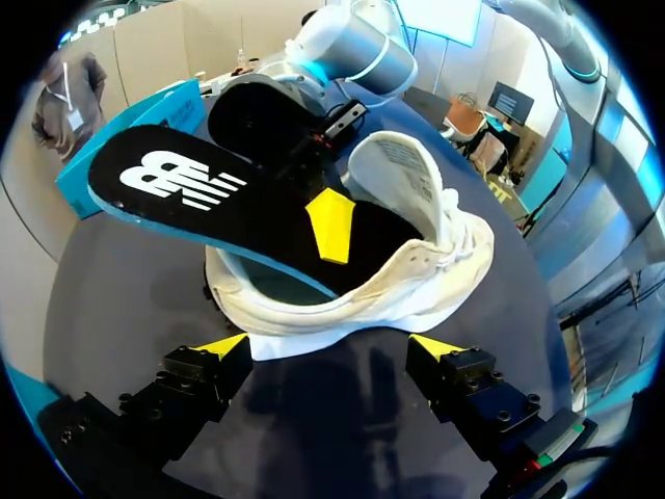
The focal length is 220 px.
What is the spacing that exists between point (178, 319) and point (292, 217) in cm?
18.3

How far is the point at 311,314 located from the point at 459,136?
5.926 feet

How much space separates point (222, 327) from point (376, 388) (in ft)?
0.51

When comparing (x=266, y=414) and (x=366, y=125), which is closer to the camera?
(x=266, y=414)

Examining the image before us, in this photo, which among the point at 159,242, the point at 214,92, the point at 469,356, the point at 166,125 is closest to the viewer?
the point at 469,356

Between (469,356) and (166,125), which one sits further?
(166,125)

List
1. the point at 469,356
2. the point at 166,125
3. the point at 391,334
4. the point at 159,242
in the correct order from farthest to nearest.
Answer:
the point at 166,125 > the point at 159,242 > the point at 391,334 > the point at 469,356

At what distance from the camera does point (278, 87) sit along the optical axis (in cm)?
12.8

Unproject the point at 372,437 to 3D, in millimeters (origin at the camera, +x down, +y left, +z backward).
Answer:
(159, -36, -140)

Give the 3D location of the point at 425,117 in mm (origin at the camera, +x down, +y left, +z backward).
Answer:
(-899, -624, -1145)

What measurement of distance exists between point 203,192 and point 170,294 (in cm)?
19.0

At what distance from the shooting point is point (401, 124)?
0.46 m

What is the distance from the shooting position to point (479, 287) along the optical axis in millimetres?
225

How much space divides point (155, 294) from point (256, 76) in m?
0.25

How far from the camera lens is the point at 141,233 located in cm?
24.6

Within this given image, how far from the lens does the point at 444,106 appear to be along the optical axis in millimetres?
1029

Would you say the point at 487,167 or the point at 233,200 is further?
the point at 487,167

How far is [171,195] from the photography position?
70 mm

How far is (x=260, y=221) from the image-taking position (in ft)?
0.33

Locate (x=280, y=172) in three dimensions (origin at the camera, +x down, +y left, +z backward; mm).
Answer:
(-66, 41, -165)

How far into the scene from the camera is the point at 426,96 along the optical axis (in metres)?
1.06

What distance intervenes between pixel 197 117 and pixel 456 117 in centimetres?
165.7

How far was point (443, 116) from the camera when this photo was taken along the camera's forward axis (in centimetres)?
107.2
